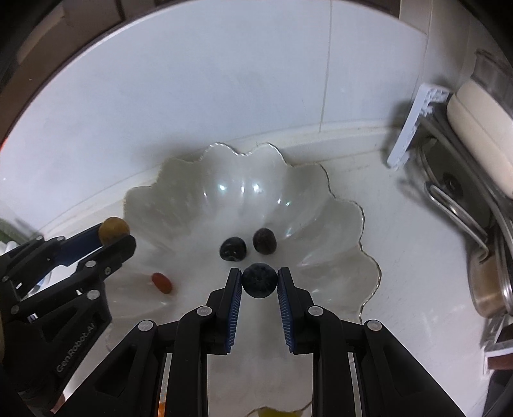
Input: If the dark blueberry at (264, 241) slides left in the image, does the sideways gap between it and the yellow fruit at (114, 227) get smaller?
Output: Yes
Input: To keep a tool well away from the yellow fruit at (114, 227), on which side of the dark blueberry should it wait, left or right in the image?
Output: Right
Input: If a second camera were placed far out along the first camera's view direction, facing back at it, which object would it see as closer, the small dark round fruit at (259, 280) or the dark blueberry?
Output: The dark blueberry
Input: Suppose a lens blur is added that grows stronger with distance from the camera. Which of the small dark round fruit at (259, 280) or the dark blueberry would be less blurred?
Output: The small dark round fruit
